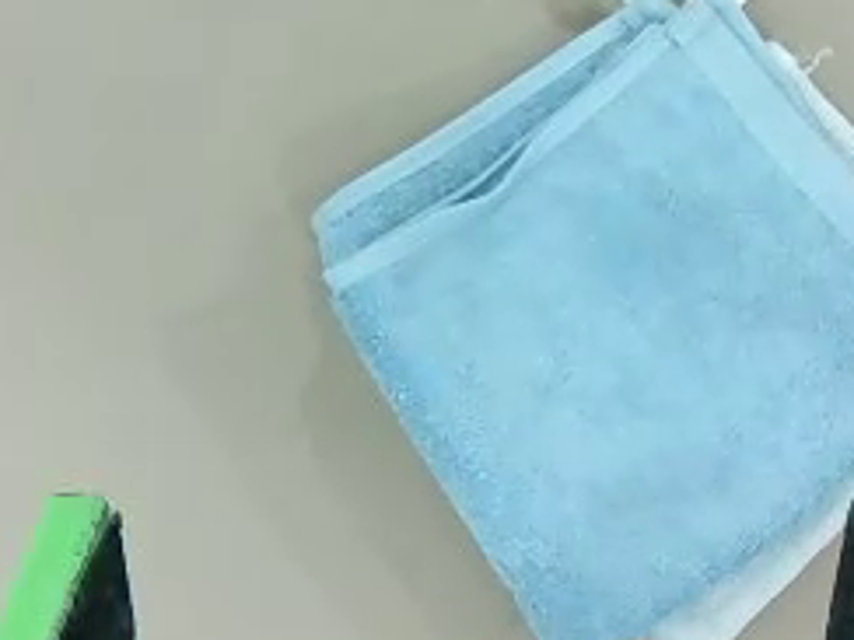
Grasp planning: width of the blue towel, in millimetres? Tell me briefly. About 182 millimetres.
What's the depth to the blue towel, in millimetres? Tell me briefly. It's 417 millimetres away.
